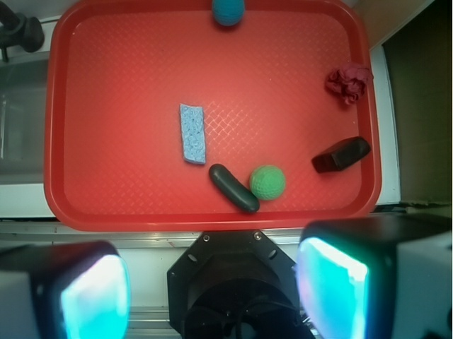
Q: Do you know how wide the green ball at pixel (268, 183) is? In mm, please. Use a full sentence.
A: A grasp on the green ball at pixel (268, 183) requires a jaw opening of about 40 millimetres.
Q: I need the actual distance from the green ball at pixel (268, 183) to the black box at pixel (341, 154), not the on-screen one. In mm, please. Use a full sentence.
A: The real-world distance between the green ball at pixel (268, 183) and the black box at pixel (341, 154) is approximately 87 millimetres.
Q: Give the depth of the black box at pixel (341, 154) relative to the camera. In mm, please. Use a full sentence.
A: The z-distance from the camera to the black box at pixel (341, 154) is 254 millimetres.
